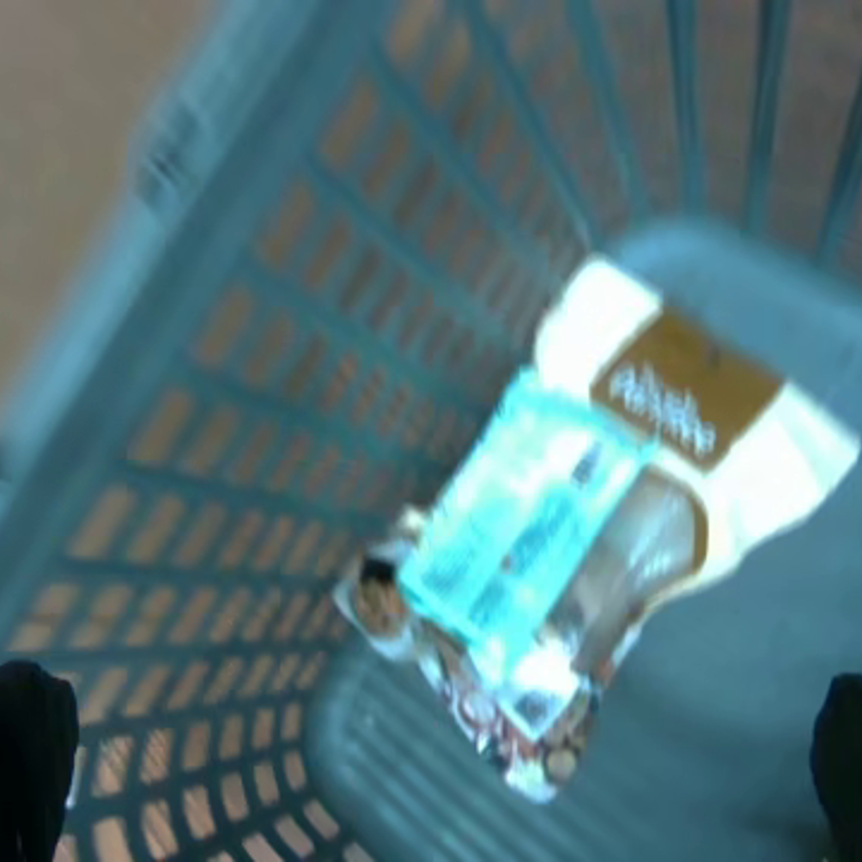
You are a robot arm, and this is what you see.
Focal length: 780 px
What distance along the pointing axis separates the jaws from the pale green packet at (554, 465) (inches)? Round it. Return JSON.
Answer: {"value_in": 9}
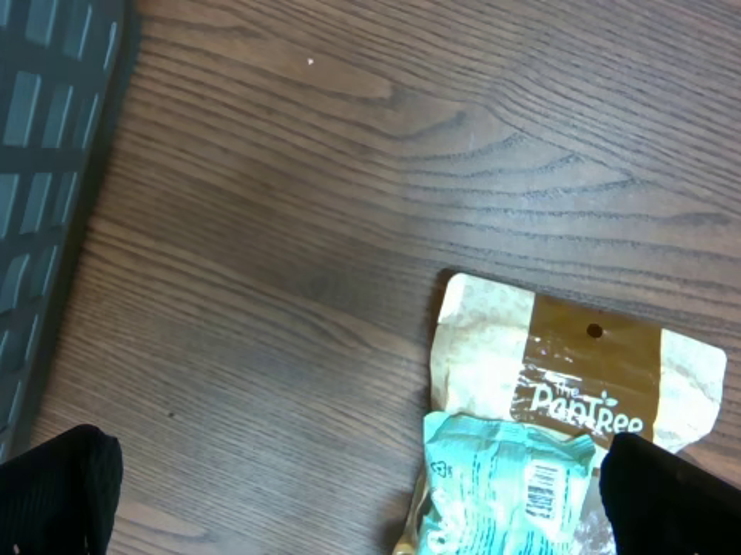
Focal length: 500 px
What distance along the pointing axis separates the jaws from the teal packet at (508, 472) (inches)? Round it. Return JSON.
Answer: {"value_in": 4}
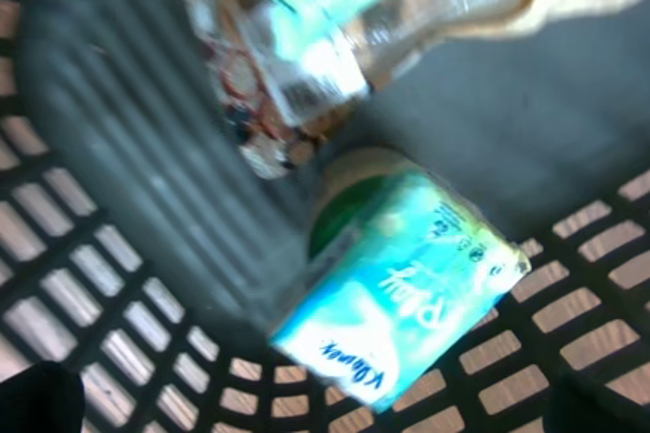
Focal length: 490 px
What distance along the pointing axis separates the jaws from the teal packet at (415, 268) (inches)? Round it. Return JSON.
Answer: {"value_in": 2}
